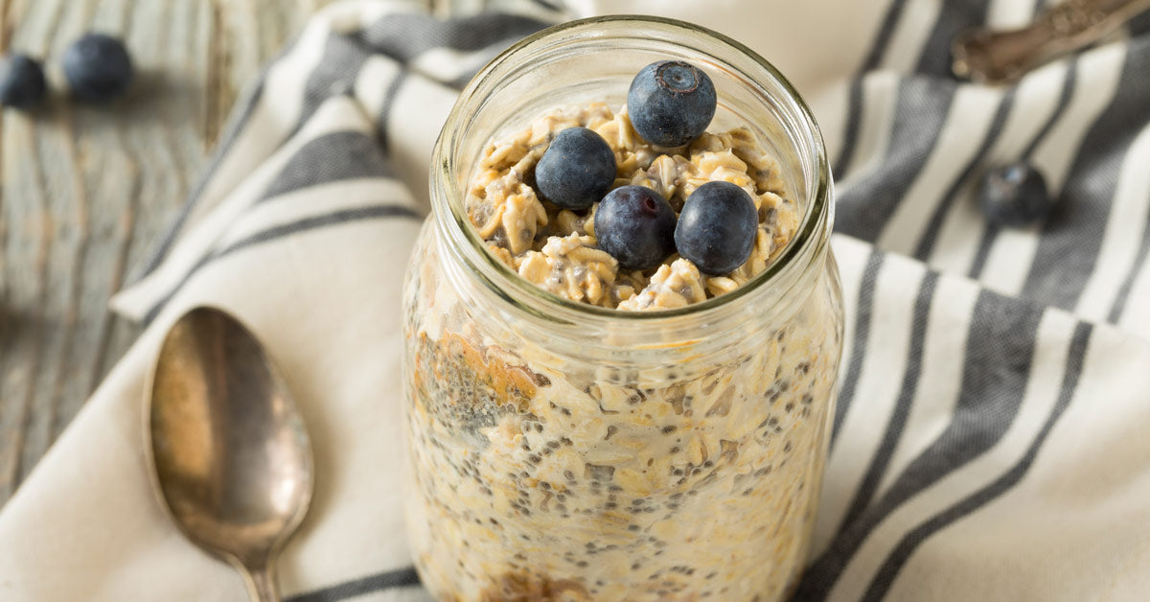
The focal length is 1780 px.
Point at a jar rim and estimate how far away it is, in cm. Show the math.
Pixel: (527, 288)
Edge pixels: (433, 188), (830, 188)
Size in the image = 830 - 433 = 397 px
Real size ≈ 6.4 cm
Distance from the camera = focal length × real size / size in the image = 1780 × 6.4 / 397 = 28.7 cm
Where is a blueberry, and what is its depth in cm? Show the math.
Pixel: (717, 227)
Edge pixels: (706, 273), (728, 182)
Size in the image = √((728 - 706)² + (273 - 182)²) = 94 px
Real size ≈ 1.5 cm
Distance from the camera = focal length × real size / size in the image = 1780 × 1.5 / 94 = 28.4 cm
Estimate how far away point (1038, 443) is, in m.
0.40
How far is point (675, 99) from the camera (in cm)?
30.1
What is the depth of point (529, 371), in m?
0.30
